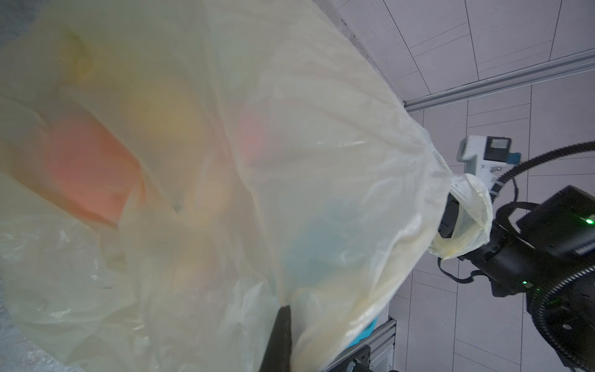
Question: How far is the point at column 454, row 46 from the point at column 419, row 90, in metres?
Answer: 0.156 metres

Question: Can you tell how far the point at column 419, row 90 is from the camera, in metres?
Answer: 0.687 metres

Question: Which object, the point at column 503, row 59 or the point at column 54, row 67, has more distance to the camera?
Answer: the point at column 503, row 59

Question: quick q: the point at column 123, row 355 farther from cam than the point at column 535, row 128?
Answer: no

